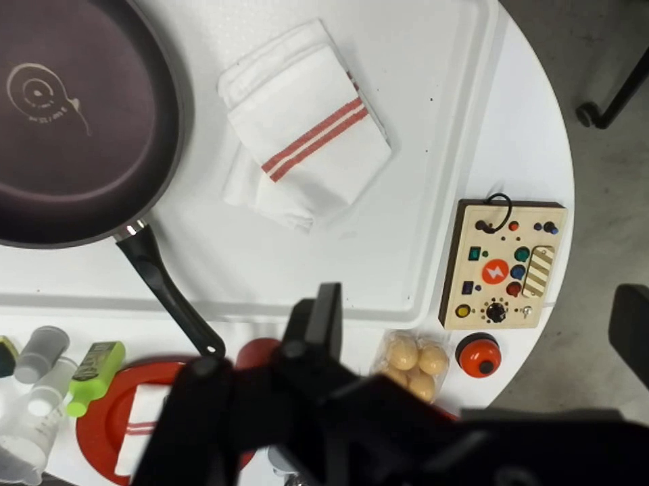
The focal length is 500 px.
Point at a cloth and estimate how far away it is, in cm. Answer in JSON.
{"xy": [313, 154], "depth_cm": 57.8}
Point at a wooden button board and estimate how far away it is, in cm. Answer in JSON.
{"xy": [499, 267], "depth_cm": 69.8}
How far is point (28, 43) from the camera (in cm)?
50.3
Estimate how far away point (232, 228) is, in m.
0.631
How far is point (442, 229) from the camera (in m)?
0.673
